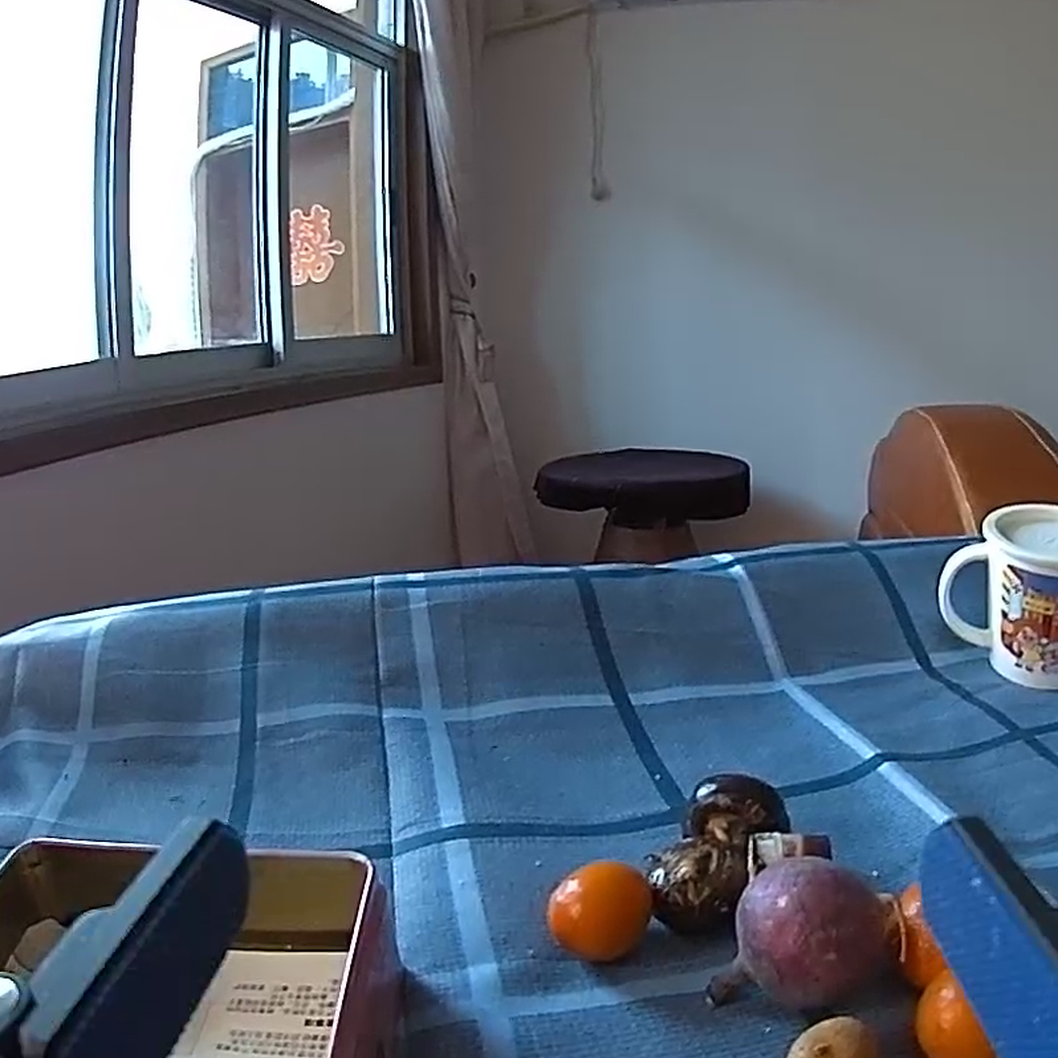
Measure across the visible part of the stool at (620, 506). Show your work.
Actual span: about 55.8 cm
Edge pixels: (542, 506), (748, 506)
Span in pixels = 748 - 542 = 206 px
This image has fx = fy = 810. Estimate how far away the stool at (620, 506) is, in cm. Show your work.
Depth = focal length * actual span / span in pixels = 810 * 55.8 / 206 = 219.4 cm
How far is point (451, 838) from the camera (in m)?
0.330
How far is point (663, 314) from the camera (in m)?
2.470
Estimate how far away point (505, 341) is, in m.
2.629
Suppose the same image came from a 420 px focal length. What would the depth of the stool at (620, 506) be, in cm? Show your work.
Depth = focal length * actual span / span in pixels = 420 * 55.8 / 206 = 113.8 cm
